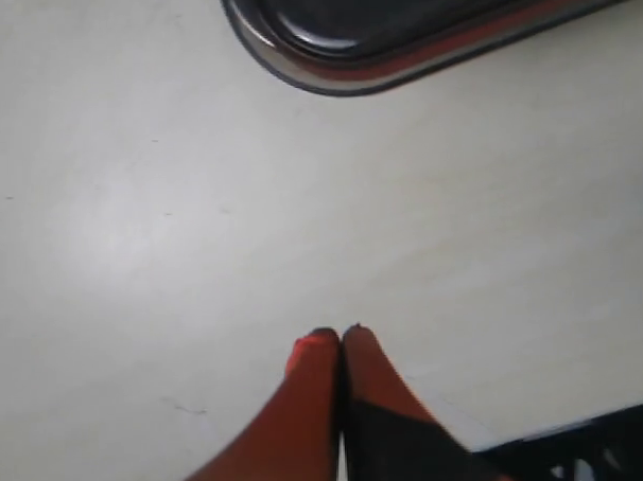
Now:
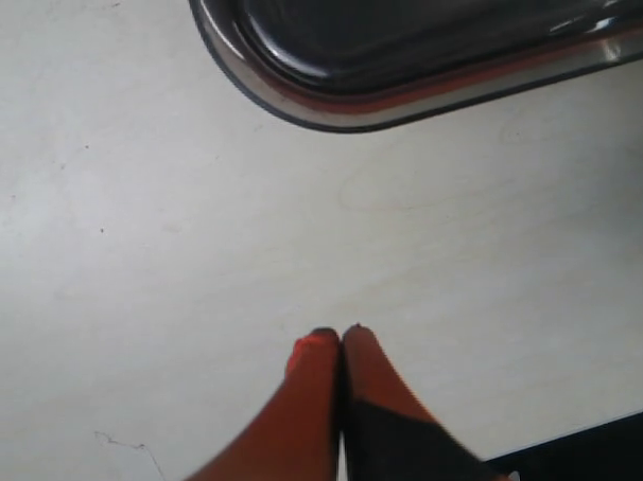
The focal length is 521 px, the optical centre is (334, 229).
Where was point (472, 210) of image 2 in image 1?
[503, 178]
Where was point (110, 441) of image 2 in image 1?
[178, 407]
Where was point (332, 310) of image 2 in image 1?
[370, 283]
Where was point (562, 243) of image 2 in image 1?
[601, 208]
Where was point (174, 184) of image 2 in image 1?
[223, 170]
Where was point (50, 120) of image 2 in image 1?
[120, 119]
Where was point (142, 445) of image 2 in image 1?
[205, 411]
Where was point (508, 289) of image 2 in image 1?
[546, 258]
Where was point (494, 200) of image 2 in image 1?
[525, 168]
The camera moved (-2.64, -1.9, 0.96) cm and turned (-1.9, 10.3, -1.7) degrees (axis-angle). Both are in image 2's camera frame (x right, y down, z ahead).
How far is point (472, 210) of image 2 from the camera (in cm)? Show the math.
Same point in image 1: (503, 178)
Lens distortion: small
Corrected for the turn = (503, 178) rotated by (1.9, -10.3, 1.7) degrees = (406, 166)
Shift in x = 406 − 472 = -66 px
Pixels from centre = 406 − 334 = 72 px
Depth = (focal length × move right − pixels from centre × move ahead) ÷ shift = (521 × (-2.64) − 72 × 0.96) ÷ (-66) = (-1375.44 − 69.12) ÷ (-66) = -1444.56 ÷ (-66) = 21.9 cm
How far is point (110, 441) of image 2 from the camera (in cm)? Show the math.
Same point in image 1: (178, 407)
Lens distortion: small
Corrected for the turn = (178, 407) rotated by (1.9, -10.3, 1.7) degrees = (66, 394)
Shift in y = 394 − 441 = -47 px
Pixels from centre = 394 − 229 = 165 px
Depth = (focal length × move down − pixels from centre × move ahead) ÷ shift = (521 × (-1.9) − 165 × 0.96) ÷ (-47) = (-989.9 − 158.4) ÷ (-47) = -1148.3 ÷ (-47) = 24.4 cm
